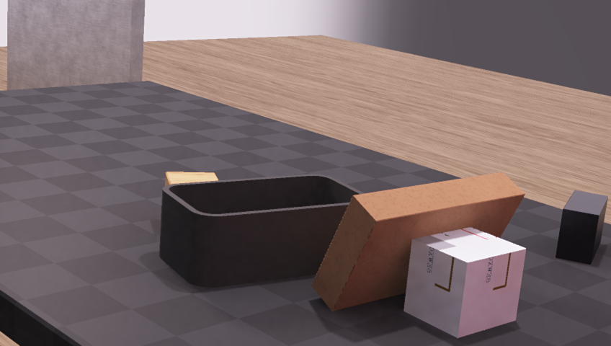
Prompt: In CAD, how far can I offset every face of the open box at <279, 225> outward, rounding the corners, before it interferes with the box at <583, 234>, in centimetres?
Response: 16.7 centimeters

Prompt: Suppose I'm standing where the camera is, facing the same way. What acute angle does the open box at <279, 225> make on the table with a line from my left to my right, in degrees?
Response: 30°

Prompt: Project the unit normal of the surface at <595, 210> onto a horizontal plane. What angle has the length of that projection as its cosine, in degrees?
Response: 89°

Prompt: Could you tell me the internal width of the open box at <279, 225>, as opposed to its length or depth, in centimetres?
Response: 7.3 centimeters

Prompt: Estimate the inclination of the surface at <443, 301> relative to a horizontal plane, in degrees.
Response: 90°

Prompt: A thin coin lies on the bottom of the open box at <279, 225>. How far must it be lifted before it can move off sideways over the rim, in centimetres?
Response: 4.8 centimeters

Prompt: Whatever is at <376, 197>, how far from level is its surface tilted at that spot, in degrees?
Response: 24°

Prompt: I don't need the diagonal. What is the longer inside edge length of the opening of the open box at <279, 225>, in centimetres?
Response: 13.9 centimeters

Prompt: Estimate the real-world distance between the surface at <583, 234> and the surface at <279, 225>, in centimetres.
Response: 26.3 centimeters

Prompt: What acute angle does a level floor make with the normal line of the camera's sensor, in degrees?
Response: 15°

